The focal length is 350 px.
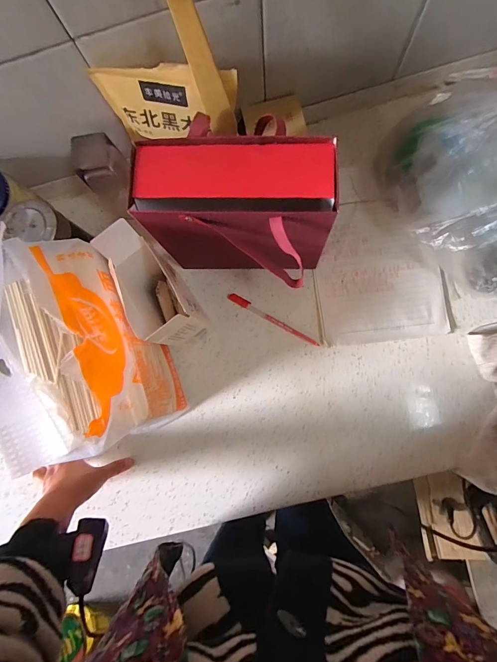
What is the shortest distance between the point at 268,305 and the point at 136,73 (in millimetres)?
335

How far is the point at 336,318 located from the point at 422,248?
169 millimetres

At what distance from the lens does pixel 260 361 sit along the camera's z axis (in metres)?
0.56

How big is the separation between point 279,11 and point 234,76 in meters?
0.09

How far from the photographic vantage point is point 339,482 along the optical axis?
52.9cm

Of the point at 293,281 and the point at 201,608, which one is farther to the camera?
the point at 293,281

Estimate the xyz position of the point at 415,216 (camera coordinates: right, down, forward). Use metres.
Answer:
(0.237, -0.162, 0.501)

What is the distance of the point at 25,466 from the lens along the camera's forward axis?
321 mm

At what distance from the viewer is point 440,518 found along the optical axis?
910 millimetres

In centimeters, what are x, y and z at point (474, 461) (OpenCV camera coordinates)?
(33.0, 19.0, 51.3)

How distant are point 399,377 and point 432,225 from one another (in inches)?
8.82

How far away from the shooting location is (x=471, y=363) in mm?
526

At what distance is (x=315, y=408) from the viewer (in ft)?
1.78

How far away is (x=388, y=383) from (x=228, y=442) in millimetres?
261

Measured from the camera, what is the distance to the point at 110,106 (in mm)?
438

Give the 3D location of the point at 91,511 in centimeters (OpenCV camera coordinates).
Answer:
(-24.4, 28.1, 54.9)

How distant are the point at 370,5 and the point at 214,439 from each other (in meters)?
0.60

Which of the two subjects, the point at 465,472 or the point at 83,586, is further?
the point at 465,472

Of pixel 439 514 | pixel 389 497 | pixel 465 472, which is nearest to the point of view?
pixel 465 472

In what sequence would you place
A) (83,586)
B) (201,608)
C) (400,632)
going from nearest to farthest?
(400,632)
(201,608)
(83,586)

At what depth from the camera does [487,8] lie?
0.46 m

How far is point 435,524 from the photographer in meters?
0.92
